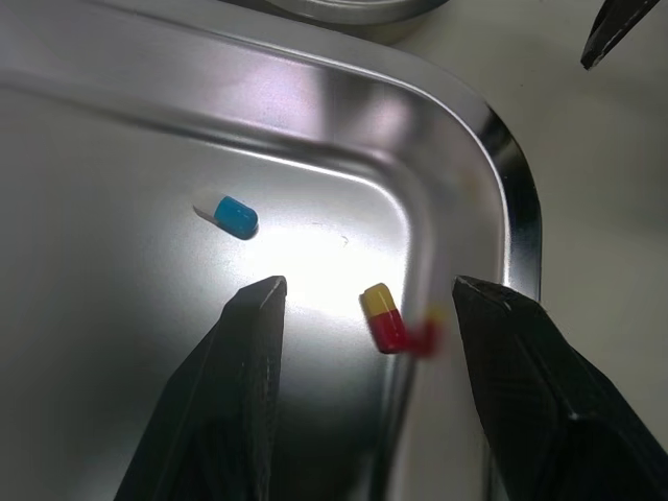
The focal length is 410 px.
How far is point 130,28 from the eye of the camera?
10.6cm

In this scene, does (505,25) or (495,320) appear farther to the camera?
(505,25)

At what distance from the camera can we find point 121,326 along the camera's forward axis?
0.345 feet

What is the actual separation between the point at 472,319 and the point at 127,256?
9.1 cm

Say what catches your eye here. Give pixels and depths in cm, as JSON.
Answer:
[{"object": "red-yellow capsule", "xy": [382, 317], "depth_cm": 11.0}]

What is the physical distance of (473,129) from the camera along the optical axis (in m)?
0.109

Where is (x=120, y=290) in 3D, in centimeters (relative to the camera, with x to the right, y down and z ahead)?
(-5.7, 1.0, 10.8)

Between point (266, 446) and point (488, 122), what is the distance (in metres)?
0.095

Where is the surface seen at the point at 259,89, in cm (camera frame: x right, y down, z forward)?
(-2.1, -4.5, 11.3)

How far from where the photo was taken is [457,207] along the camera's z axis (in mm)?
113

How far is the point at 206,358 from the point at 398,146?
80mm

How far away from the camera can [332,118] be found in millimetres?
117

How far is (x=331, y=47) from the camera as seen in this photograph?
10.9 centimetres

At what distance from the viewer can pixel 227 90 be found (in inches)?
4.49

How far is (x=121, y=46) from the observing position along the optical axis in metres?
0.109

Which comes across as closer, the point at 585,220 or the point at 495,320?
the point at 495,320

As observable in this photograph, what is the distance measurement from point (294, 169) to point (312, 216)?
0.016 meters

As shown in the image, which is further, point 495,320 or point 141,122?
point 141,122
